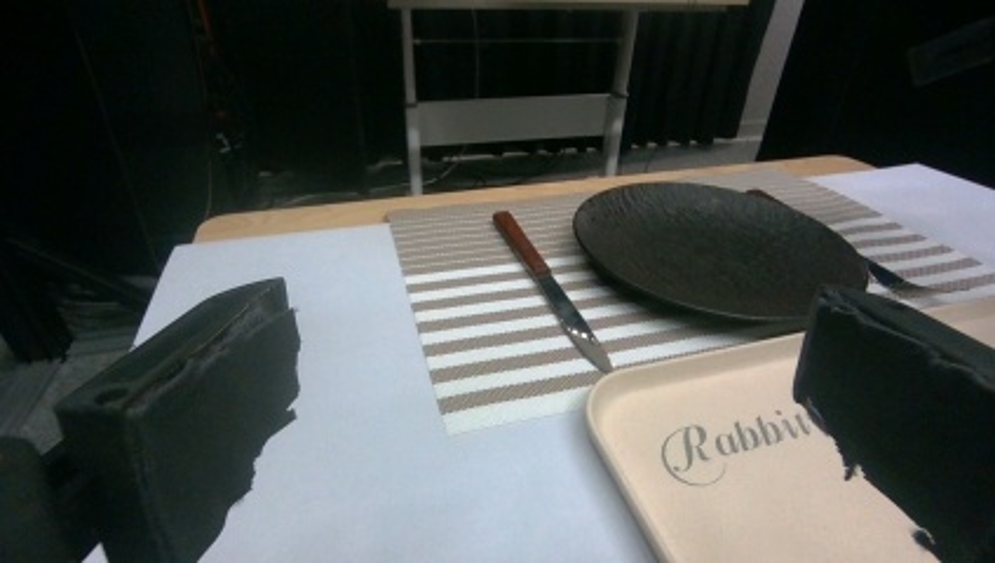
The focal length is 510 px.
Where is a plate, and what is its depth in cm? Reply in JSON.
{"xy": [714, 249], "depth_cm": 39.9}
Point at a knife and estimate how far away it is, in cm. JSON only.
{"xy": [576, 327], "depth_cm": 32.1}
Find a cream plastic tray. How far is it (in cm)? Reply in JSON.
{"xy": [723, 463], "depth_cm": 23.8}
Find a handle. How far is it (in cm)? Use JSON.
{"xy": [505, 224], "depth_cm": 42.5}
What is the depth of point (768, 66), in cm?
252.4
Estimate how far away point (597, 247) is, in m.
0.375
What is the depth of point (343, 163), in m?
1.729
